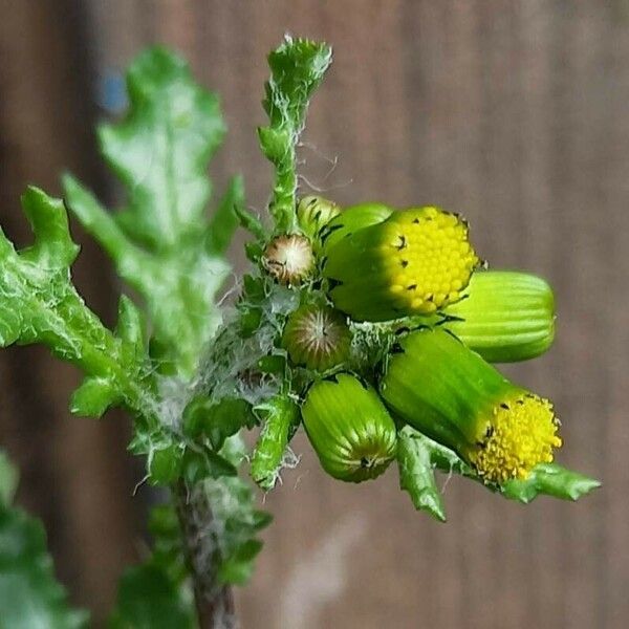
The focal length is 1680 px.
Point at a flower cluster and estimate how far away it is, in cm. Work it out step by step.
Location: (410, 343)
Endpoints: (297, 230), (548, 492)
Apparent size = sqrt((548 - 297)^2 + (492 - 230)^2) = 363 px
Actual size: about 1.5 cm
Depth = focal length * actual size / apparent size = 1680 * 1.5 / 363 = 6.9 cm
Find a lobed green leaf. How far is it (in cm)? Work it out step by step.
Location: (165, 204)
Endpoints: (152, 50), (183, 374)
Apparent size = sqrt((183 - 152)^2 + (374 - 50)^2) = 325 px
Actual size: about 1.7 cm
Depth = focal length * actual size / apparent size = 1680 * 1.7 / 325 = 8.8 cm
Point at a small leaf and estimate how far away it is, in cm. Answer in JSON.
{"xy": [289, 116], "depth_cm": 7.3}
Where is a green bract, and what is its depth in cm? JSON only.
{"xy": [469, 406], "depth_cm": 7.0}
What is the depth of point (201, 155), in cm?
9.1
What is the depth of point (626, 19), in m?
0.114
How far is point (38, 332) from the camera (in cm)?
7.2
